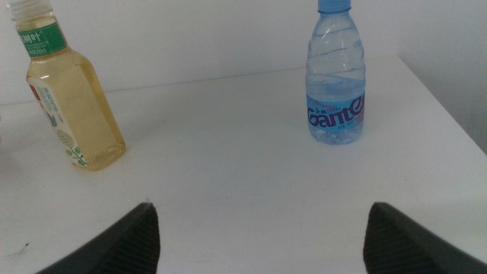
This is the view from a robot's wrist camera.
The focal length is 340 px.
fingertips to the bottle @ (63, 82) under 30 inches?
Yes.
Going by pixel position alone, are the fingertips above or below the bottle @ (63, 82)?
Below.
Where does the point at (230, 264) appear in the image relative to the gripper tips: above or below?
Below.
